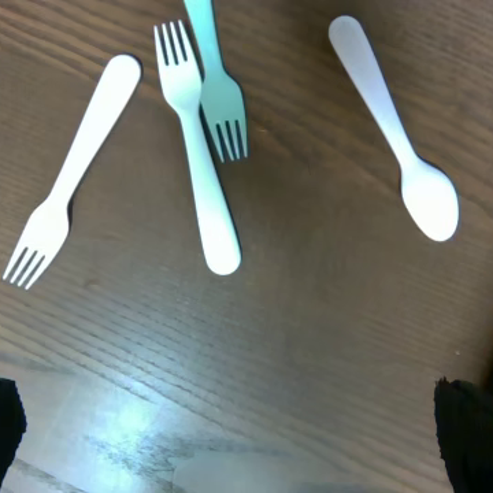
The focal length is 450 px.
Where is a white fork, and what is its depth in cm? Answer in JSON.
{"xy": [43, 238], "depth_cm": 28.4}
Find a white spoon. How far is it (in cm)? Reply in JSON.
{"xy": [429, 193], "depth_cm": 28.6}
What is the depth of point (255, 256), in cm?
28.8
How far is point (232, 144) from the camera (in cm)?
28.7
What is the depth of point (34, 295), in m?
0.286
